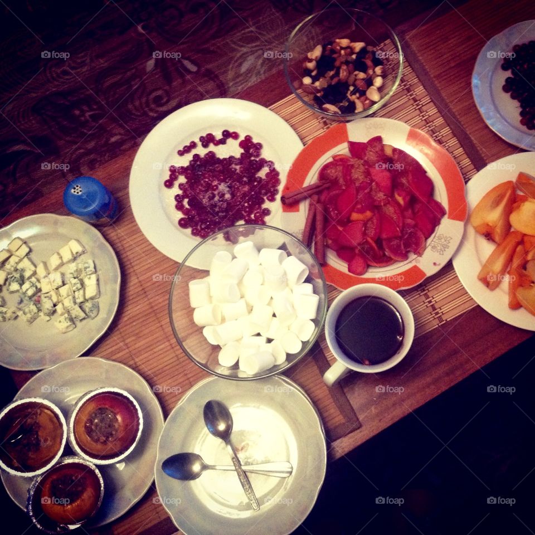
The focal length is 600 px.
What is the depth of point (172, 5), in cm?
74.8
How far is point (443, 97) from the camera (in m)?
0.68
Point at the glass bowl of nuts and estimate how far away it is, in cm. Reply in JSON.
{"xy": [343, 63], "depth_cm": 67.8}
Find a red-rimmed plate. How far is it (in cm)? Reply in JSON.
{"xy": [431, 166], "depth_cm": 65.6}
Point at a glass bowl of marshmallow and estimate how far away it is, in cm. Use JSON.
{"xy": [248, 302], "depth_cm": 63.2}
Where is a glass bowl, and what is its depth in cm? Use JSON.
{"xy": [201, 271], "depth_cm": 66.0}
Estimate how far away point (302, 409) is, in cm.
62.8
